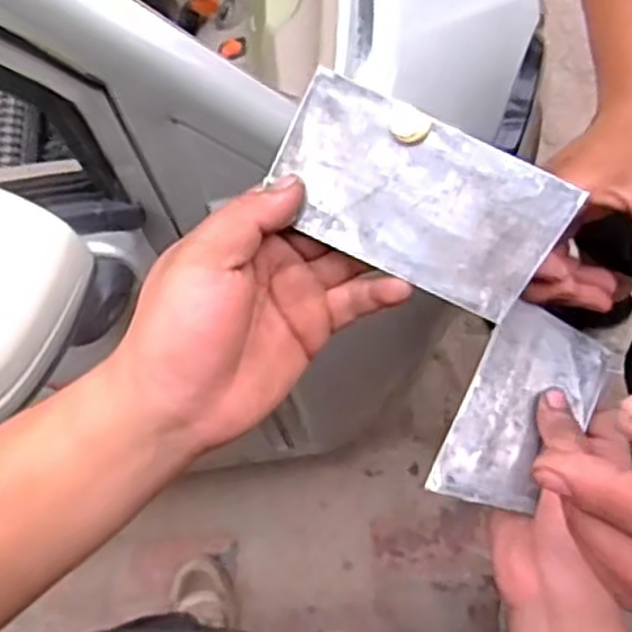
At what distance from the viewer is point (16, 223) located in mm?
566

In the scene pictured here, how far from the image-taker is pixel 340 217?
38.5cm

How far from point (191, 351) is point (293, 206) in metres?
0.082

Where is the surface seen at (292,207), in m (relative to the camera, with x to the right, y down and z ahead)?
(-0.010, -0.050, 0.377)

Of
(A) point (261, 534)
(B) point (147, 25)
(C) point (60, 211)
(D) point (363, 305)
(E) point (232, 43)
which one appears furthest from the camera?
(A) point (261, 534)

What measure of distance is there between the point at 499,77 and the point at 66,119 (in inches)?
15.81

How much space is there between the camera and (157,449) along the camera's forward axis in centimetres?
37.1

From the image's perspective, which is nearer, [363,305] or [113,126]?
[363,305]

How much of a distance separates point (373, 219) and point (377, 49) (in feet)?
1.233

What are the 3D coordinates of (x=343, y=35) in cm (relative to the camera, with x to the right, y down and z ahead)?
(2.5, -24.3, 71.0)

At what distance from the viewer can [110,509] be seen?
1.241 ft

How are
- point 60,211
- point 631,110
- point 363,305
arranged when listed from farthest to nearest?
point 60,211, point 631,110, point 363,305

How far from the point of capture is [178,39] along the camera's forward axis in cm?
54.9

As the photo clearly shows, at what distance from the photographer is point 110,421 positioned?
0.363m

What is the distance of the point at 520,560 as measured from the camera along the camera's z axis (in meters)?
0.430

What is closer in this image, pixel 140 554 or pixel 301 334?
pixel 301 334

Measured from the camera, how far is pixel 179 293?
0.349 metres

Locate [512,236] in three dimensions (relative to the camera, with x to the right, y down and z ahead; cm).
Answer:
(9.3, -3.8, 37.8)

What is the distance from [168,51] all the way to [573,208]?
303mm

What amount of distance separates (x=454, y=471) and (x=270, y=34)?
48.4 centimetres

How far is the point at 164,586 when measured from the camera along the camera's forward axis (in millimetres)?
1493

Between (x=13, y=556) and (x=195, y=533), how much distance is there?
1173 mm

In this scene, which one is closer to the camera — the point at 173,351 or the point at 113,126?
the point at 173,351
